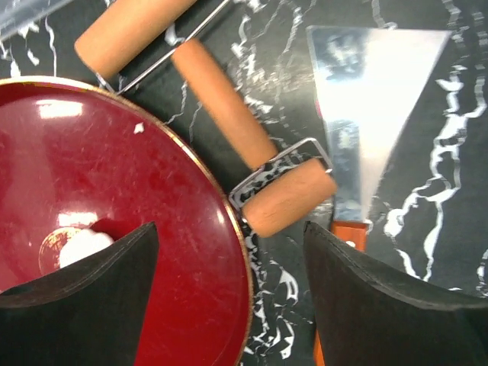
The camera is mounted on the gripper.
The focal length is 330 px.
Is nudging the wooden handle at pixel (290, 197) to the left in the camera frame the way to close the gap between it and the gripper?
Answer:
Yes
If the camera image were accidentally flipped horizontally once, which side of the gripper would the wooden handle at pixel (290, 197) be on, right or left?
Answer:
Left
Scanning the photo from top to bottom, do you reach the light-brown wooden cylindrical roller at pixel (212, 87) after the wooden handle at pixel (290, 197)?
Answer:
No
